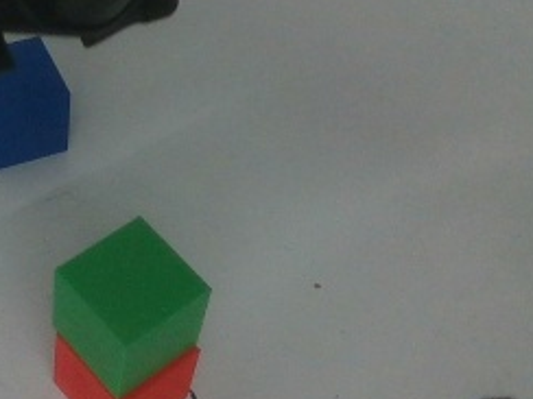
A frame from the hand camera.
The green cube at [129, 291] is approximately 7 cm in width.
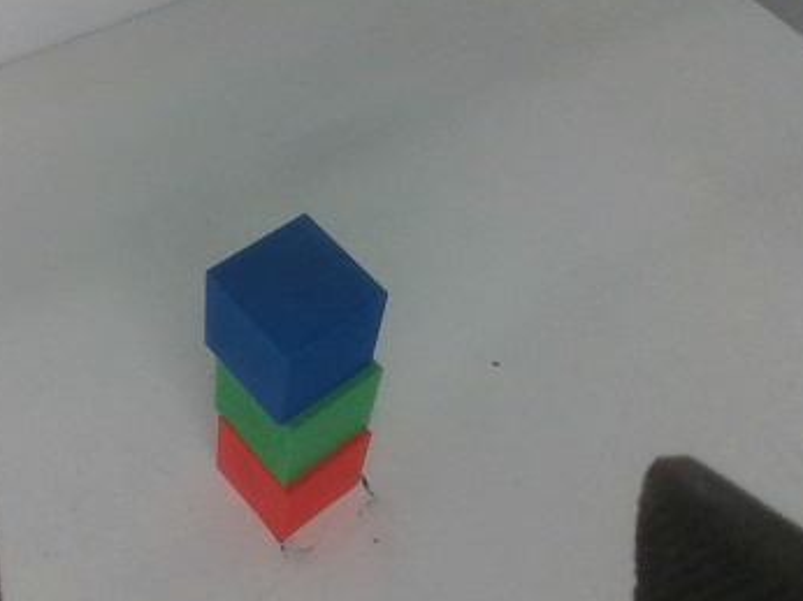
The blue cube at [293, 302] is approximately 6 cm in width.
